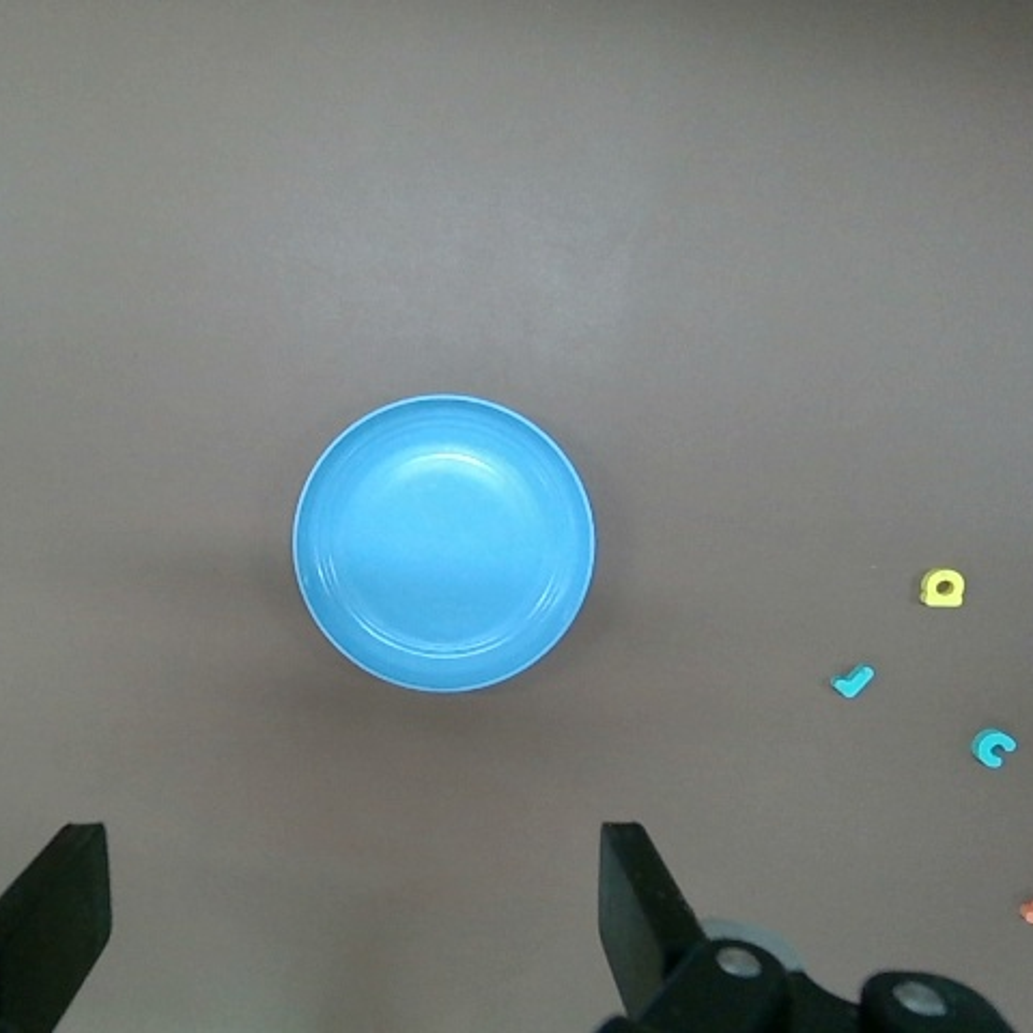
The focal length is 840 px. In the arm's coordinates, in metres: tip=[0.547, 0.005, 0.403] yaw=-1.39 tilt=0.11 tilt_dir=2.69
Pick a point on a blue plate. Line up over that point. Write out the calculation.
Blue plate: pixel (444, 545)
Going straight down, the gripper lands at: (432, 513)
Gap right in the picture ≈ 0.008 m
Gap up in the picture ≈ -0.022 m
Picture right, in the arm's axes = (cos(yaw), sin(yaw)) = (cos(-1.39), sin(-1.39)) = (0.180, -0.984)
Picture up, in the arm's axes = (-sin(yaw), cos(yaw)) = (0.984, 0.180)
Move = gap right × picture right + gap up × picture up = 0.008 × (0.180, -0.984) + (-0.022) × (0.984, 0.180) = (-0.020, -0.012) m
New position = tip + move = (0.547, 0.005) + (-0.020, -0.012) = (0.527, -0.007) m
Length of the move = √((-0.020)² + (-0.012)²) = 0.023 m
Lined up before the move (within 0.02 m)? 0.023 ≥ 0.02, so no
